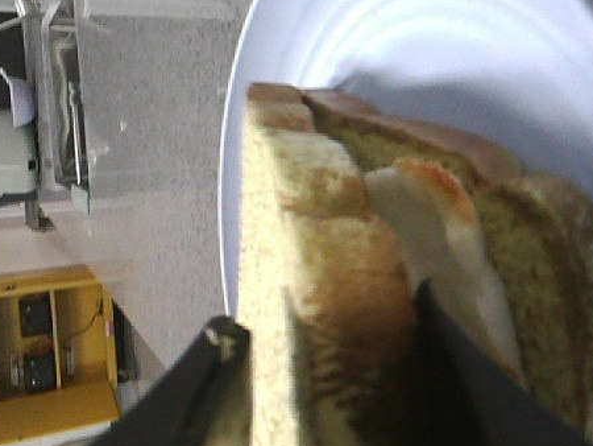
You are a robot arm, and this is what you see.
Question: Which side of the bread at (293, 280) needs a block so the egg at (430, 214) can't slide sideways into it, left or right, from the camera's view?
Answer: Right.

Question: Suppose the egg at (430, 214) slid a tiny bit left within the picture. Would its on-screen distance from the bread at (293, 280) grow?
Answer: No.

